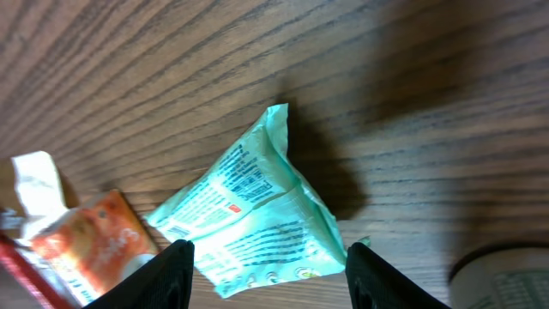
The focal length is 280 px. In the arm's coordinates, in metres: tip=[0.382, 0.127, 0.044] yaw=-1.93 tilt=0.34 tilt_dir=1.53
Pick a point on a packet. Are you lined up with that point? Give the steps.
Packet: at (96, 245)
Where the gripper would land: (291, 207)
Error right in the picture: about -0.125 m
Error up in the picture: about -0.064 m
Picture right, in the arm's axes = (cos(yaw), sin(yaw)) = (cos(-1.93), sin(-1.93)) = (-0.352, -0.936)
Picture up, in the arm's axes = (-sin(yaw), cos(yaw)) = (0.936, -0.352)
Move = error right * picture right + error up * picture up = -0.125 * (-0.352, -0.936) + (-0.064) * (0.936, -0.352) = (-0.016, 0.140) m
Goal = tip + move = (0.382, 0.127) + (-0.016, 0.140) = (0.366, 0.267) m
Length of the move = sqrt((-0.016)^2 + 0.140^2) = 0.141 m
Lined up (within 0.02 m)? 0.141 >= 0.02, so no
